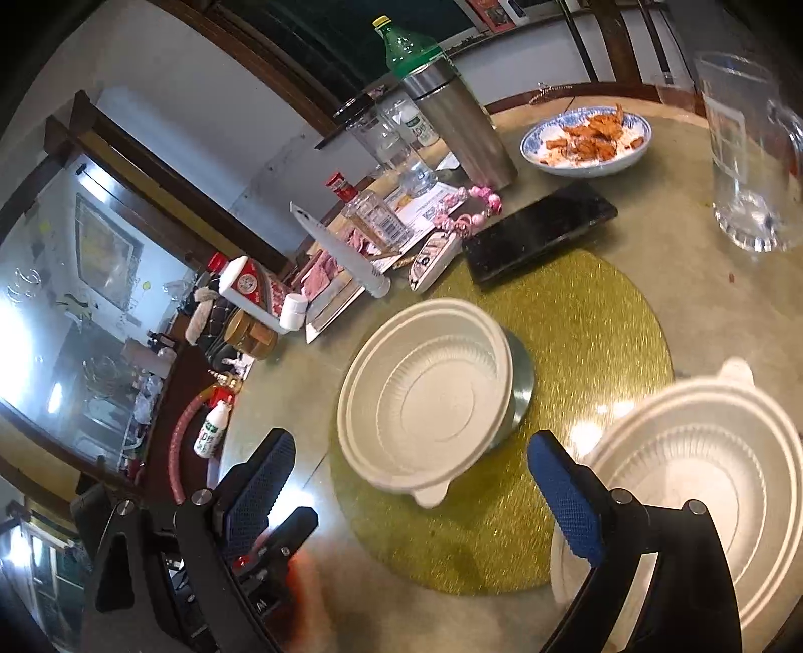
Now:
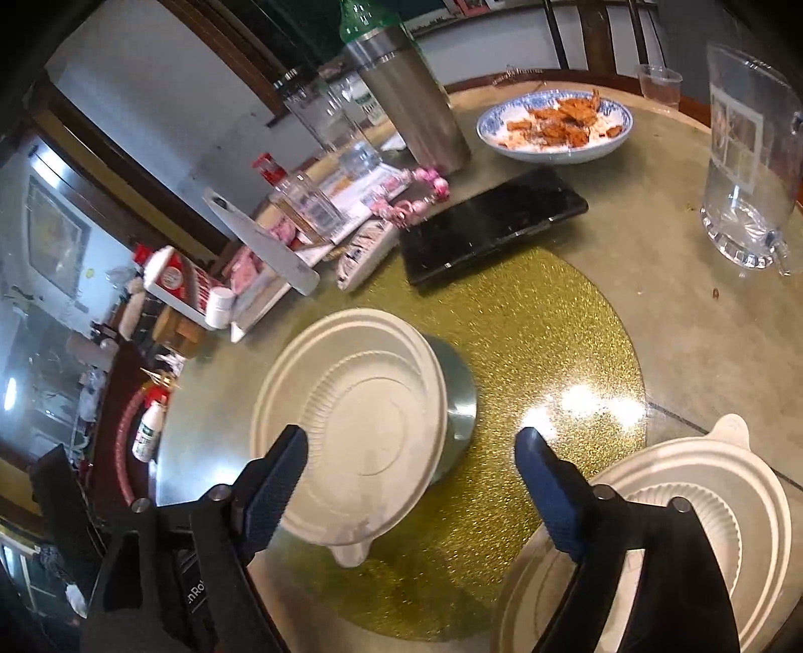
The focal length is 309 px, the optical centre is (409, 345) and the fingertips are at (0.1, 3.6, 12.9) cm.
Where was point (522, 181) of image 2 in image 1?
[562, 194]
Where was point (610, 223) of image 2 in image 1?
[638, 224]
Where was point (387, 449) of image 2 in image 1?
[457, 419]
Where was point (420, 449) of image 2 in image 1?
[487, 416]
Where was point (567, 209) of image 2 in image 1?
[601, 215]
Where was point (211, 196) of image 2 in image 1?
[296, 208]
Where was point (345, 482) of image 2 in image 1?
[419, 449]
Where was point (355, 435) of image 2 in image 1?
[429, 409]
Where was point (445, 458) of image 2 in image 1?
[504, 427]
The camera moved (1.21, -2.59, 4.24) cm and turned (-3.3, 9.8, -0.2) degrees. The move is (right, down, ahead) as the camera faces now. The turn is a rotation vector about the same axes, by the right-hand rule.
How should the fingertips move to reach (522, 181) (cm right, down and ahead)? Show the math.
Same point in image 1: (562, 194)
Lens distortion: too large to triangulate
Depth by eye ≈ 24.0 cm
Right of the camera ≈ 10.3 cm
Down from the camera ≈ -15.0 cm
Offset = (right, down, depth) - fingertips = (10.3, -15.0, 24.0) - (0.1, 3.6, 12.9) = (10.2, -18.6, 11.1) cm
Would the fingertips close on that exact spot? no
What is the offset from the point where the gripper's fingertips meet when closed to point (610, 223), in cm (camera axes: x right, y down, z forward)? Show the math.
Same point in image 1: (638, 224)
Lens distortion: too large to triangulate
Depth by eye ≈ 21.4 cm
Right of the camera ≈ 17.6 cm
Down from the camera ≈ -10.8 cm
Offset = (right, down, depth) - fingertips = (17.6, -10.8, 21.4) - (0.1, 3.6, 12.9) = (17.5, -14.4, 8.5) cm
Would the fingertips close on that exact spot? no
